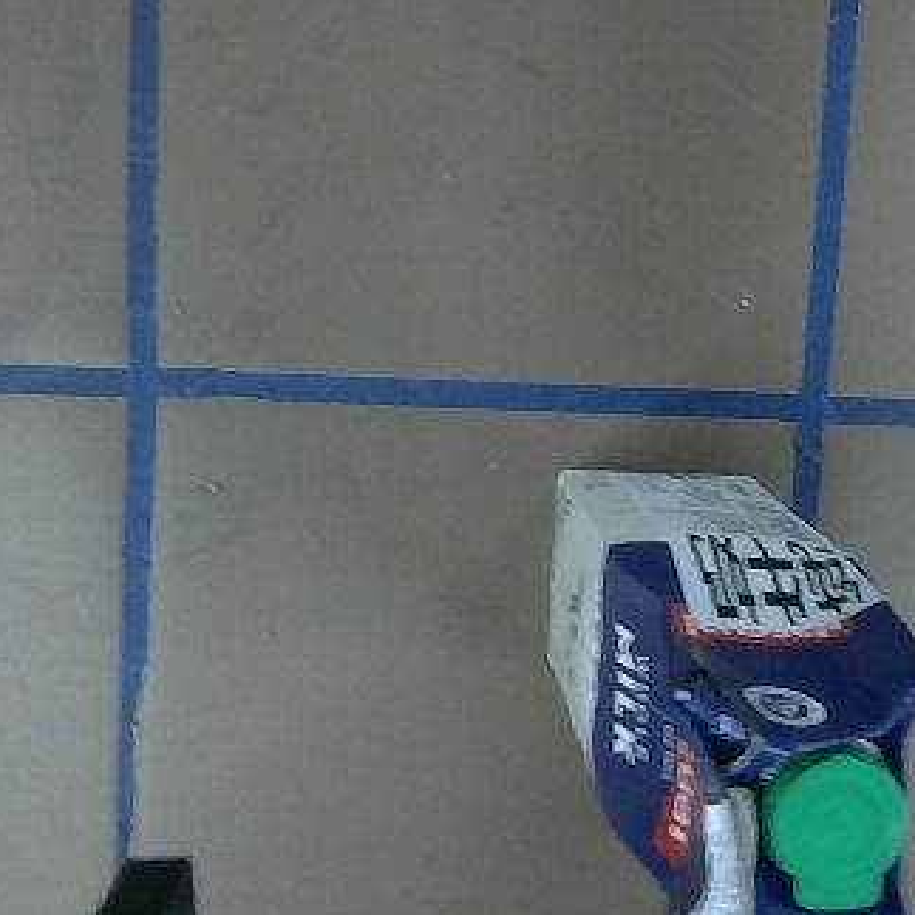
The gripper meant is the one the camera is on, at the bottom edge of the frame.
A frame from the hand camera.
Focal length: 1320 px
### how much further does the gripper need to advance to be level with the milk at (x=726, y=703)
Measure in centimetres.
The milk at (x=726, y=703) is 12.4 cm ahead.

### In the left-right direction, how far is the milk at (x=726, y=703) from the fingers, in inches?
Around 1.5 in to the right.

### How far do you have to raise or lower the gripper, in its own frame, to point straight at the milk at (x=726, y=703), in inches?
Go 0.8 in down.

